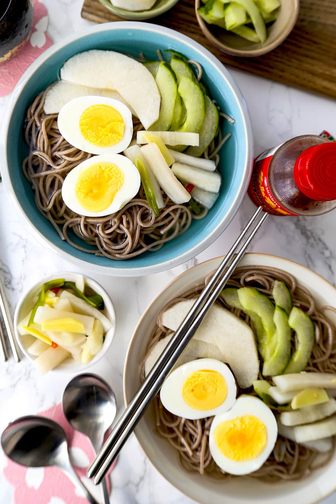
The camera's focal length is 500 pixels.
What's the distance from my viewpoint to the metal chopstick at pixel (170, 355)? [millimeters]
348
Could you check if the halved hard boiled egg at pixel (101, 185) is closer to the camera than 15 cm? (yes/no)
No
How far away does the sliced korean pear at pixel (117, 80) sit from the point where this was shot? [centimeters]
35.0
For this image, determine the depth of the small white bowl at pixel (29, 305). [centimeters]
37.9
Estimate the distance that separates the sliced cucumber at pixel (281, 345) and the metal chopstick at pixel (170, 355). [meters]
0.081
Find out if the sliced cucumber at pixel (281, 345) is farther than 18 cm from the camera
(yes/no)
Yes
